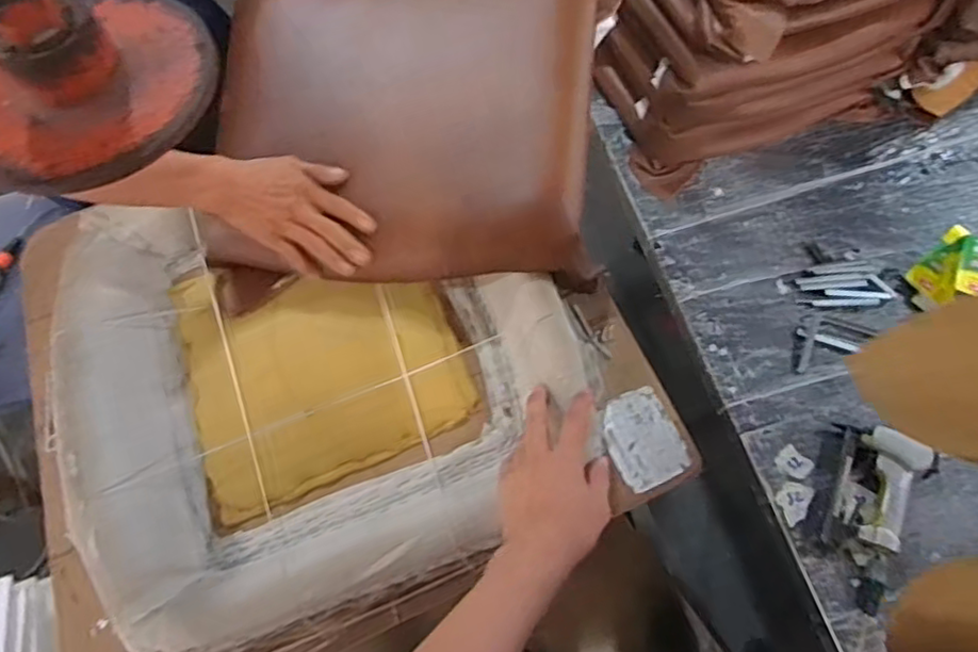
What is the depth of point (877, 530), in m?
0.897
